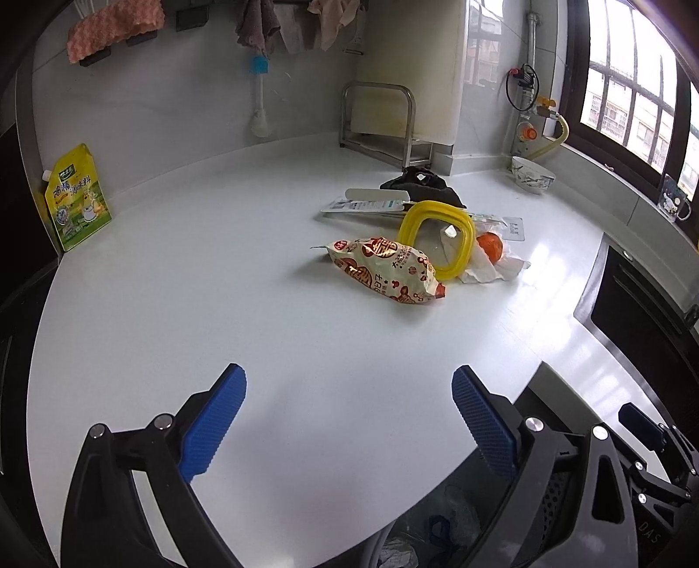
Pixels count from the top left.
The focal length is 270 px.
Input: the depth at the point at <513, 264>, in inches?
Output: 9.9 in
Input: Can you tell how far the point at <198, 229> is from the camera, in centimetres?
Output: 30.0 cm
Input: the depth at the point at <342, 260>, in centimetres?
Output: 23.8 cm
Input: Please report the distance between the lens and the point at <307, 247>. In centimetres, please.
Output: 27.5 cm
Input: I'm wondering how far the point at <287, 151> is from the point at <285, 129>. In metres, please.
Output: 0.051 m
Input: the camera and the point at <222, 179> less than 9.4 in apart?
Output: No
